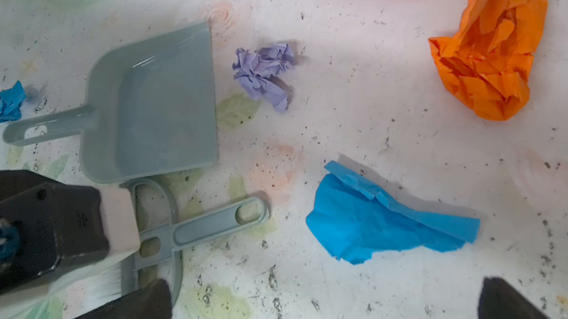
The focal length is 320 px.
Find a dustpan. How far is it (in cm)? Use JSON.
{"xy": [144, 123], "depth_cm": 28.9}
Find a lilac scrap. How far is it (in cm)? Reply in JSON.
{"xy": [261, 64], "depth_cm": 24.3}
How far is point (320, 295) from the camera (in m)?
0.20
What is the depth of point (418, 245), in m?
0.19
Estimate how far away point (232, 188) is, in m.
0.24
